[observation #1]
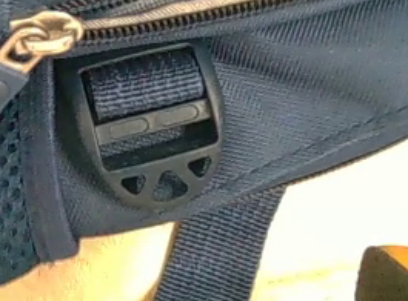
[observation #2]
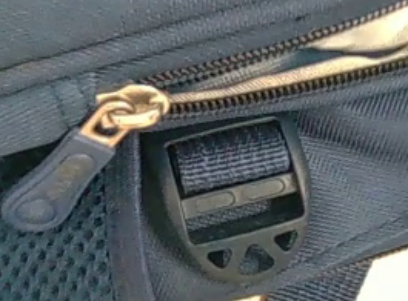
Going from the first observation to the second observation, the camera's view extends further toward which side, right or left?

Left

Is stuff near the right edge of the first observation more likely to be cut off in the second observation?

Yes

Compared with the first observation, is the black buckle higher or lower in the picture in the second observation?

Lower

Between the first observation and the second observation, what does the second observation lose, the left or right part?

Right

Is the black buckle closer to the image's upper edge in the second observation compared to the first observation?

No

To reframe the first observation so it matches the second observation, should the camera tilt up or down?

Up

